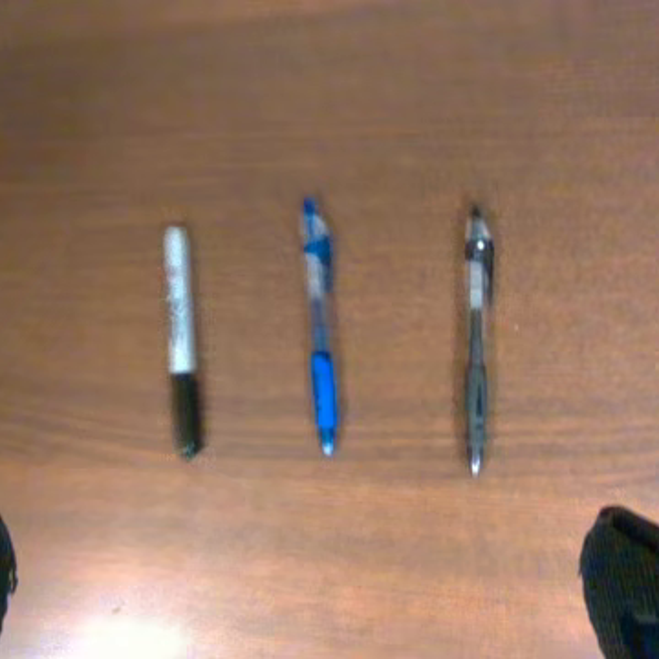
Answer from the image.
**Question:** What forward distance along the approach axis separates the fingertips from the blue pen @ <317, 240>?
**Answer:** 25.4 centimeters in the pointing direction.

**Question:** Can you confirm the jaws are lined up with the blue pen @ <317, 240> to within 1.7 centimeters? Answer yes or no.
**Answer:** No.

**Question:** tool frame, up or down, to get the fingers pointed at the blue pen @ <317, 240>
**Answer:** Shift down.

